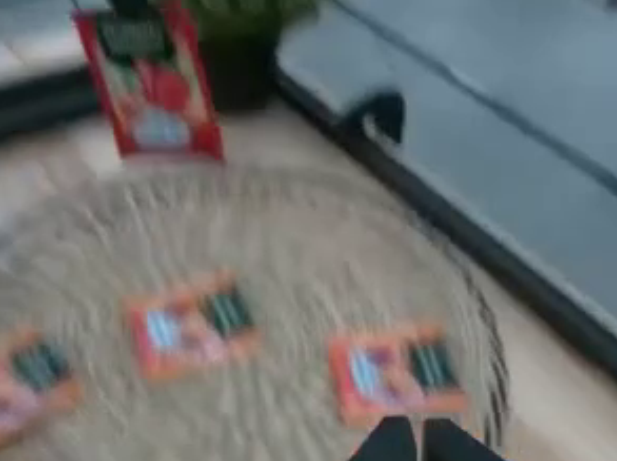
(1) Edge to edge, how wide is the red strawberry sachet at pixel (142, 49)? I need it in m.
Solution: 0.081 m.
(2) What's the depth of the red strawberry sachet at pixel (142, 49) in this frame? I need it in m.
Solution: 0.497 m.
